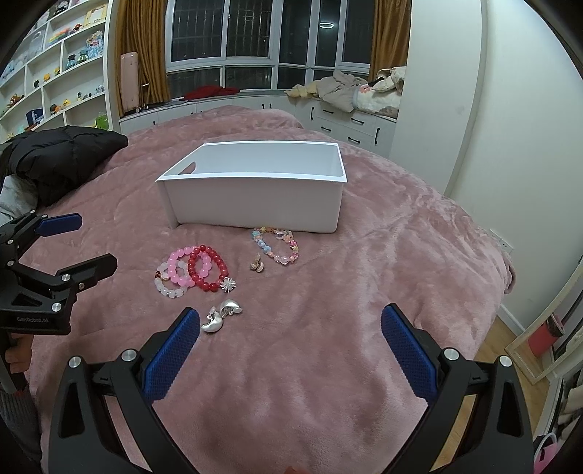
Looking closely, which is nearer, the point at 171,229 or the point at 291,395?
the point at 291,395

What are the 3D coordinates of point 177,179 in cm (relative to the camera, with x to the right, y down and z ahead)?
(-17.1, -9.5, 29.6)

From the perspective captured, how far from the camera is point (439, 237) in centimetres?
33.0

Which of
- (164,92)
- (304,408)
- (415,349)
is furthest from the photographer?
(164,92)

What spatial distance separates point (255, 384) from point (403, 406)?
0.424ft

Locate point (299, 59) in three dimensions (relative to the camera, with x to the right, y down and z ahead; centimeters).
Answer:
(10.8, -244.5, 224.8)

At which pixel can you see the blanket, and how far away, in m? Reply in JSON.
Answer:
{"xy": [328, 365], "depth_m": 0.173}

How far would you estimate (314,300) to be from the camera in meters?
0.235

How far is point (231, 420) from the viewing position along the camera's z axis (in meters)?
0.131

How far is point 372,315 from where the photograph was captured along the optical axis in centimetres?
21.6

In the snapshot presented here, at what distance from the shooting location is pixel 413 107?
2.733 ft

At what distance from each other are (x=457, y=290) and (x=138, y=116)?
2.186m

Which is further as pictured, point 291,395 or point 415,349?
point 291,395

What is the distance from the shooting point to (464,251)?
296mm

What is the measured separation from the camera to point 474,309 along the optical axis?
0.204 m

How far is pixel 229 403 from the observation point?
0.472 feet

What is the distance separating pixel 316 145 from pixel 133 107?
2017mm

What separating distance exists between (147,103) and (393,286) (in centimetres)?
240.0
